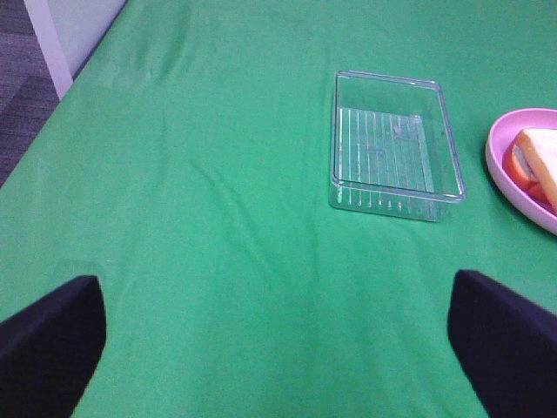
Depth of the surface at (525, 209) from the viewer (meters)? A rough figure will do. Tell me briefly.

The estimated depth of the surface at (525, 209) from the camera is 0.46 m.

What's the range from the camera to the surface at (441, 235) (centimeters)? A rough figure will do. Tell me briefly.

In camera coordinates, the surface at (441, 235) has a depth of 45 cm.

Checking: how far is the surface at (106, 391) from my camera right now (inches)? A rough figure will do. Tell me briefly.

The surface at (106, 391) lies at roughly 13 in from the camera.

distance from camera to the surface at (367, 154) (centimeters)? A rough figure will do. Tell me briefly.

The surface at (367, 154) is at a depth of 52 cm.

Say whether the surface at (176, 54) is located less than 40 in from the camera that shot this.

yes

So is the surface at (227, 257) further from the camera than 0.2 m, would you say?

yes

